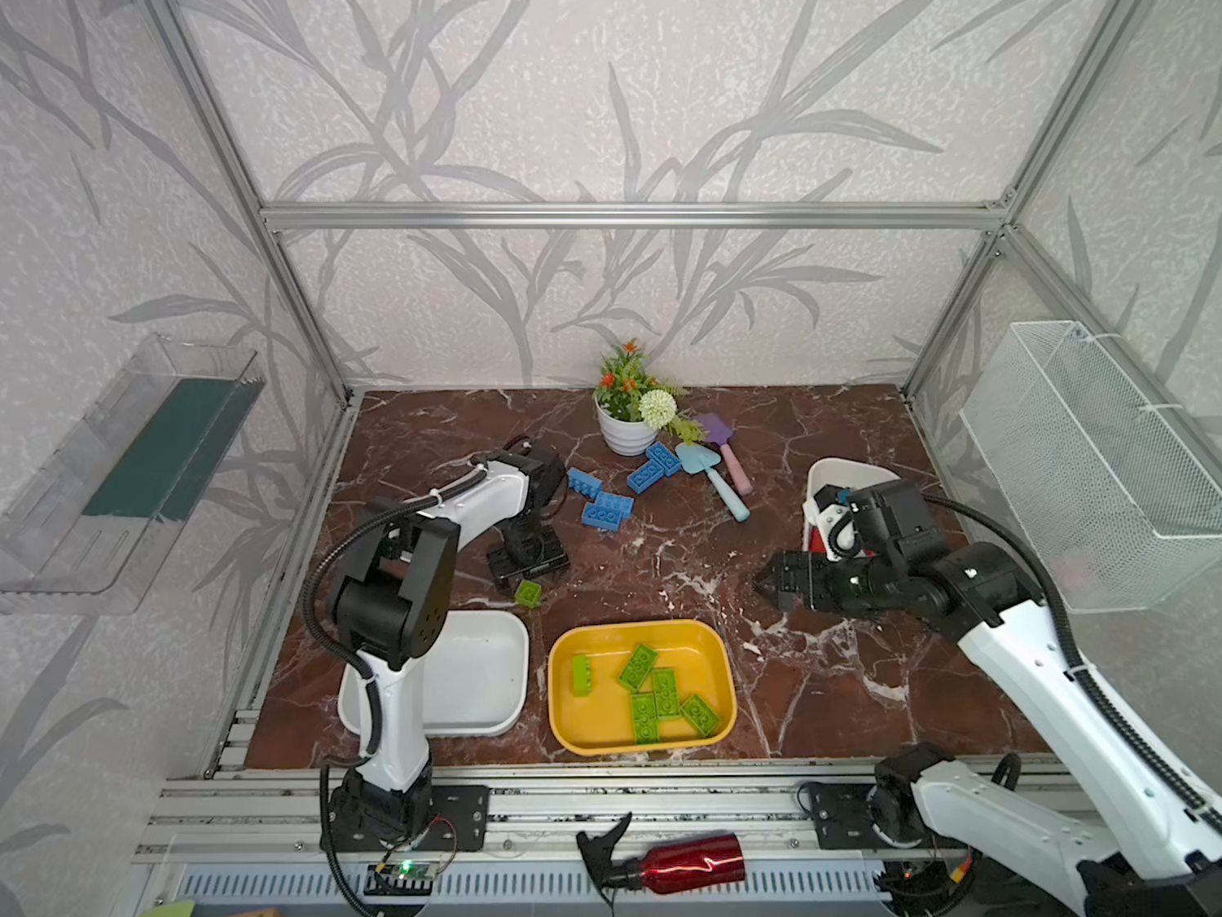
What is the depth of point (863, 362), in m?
1.236
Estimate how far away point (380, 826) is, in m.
0.686
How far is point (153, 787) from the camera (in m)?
0.758
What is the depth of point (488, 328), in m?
1.158
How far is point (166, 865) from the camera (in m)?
0.723
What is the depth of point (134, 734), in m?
0.735
